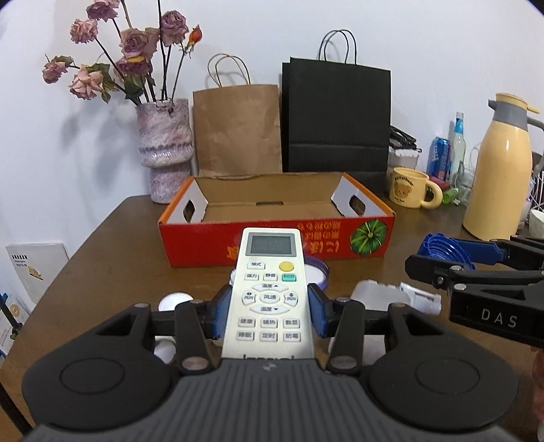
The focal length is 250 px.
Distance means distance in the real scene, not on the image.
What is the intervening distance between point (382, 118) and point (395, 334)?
1.910 feet

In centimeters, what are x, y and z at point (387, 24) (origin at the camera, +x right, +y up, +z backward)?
(33.8, 58.4, -49.6)

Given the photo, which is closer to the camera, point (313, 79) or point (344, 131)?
point (313, 79)

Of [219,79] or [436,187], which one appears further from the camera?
[219,79]

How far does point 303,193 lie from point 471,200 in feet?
1.25

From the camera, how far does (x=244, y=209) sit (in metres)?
0.53

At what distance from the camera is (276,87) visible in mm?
533

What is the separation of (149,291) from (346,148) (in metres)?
0.50

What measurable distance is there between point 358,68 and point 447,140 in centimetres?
40.5

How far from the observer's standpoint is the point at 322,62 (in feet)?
1.53

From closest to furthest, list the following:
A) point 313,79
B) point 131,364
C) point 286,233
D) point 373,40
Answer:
point 131,364 < point 286,233 < point 313,79 < point 373,40

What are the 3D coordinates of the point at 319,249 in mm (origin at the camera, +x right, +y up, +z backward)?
(68, -31, -346)

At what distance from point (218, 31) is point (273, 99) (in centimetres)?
24.4

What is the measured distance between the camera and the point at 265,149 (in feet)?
1.88

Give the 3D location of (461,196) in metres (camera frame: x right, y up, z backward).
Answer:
(0.551, 0.087, -0.577)

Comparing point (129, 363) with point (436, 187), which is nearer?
point (129, 363)

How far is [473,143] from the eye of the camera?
27.13 inches

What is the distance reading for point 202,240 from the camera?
32.3 cm

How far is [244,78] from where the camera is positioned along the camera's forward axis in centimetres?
55.7

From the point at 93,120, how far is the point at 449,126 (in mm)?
1114

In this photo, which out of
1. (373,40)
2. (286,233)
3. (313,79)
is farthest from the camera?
(373,40)

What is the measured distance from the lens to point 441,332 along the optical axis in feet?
0.22

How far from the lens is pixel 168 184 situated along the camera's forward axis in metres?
0.55
